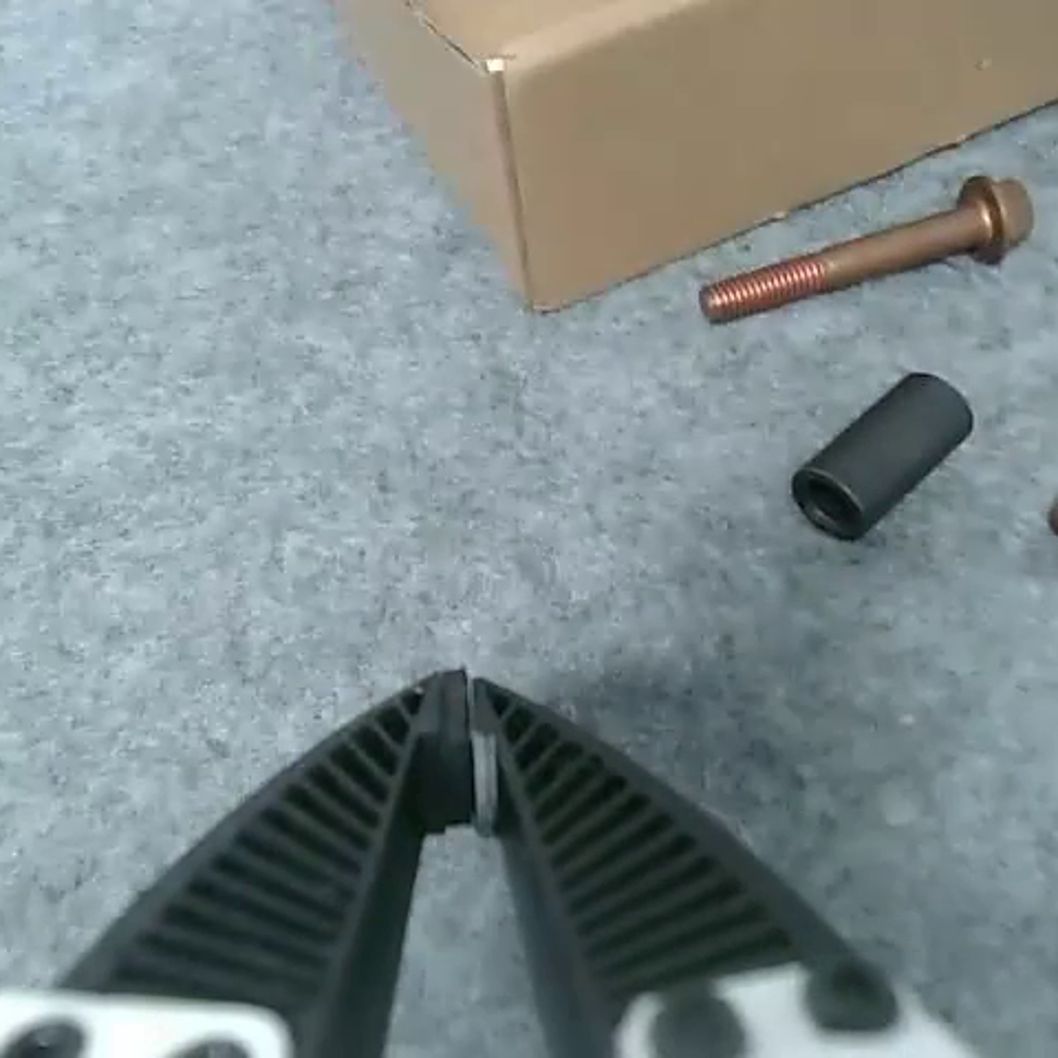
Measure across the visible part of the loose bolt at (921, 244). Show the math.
Real span ~ 6.7 cm
Edges: (745, 316), (1031, 200)
Span in the image = sqrt((1031 - 745)**2 + (316 - 200)**2) = 309 px
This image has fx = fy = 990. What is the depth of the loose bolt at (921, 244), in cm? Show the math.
Depth = focal length * real span / span in the image = 990 * 6.7 / 309 = 21.5 cm
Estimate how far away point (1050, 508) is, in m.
0.200
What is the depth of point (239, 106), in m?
0.286
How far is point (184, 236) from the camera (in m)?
0.261
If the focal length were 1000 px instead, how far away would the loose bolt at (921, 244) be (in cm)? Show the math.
Depth = focal length * real span / span in the image = 1000 * 6.7 / 309 = 21.7 cm
